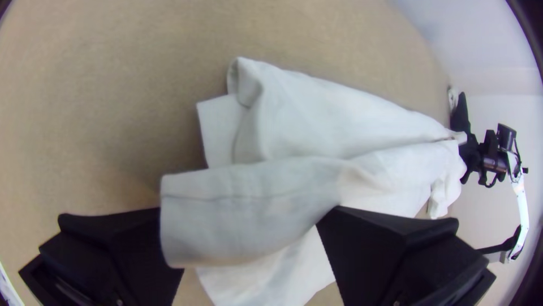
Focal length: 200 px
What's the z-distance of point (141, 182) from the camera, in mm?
Around 95 mm.
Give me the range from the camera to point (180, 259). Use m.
0.066 m.
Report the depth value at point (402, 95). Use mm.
It's roughly 203 mm from the lens.
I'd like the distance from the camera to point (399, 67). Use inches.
Looks like 7.9 in.
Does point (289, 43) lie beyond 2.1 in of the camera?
Yes
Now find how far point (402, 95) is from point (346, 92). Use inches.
That's roughly 6.0 in.
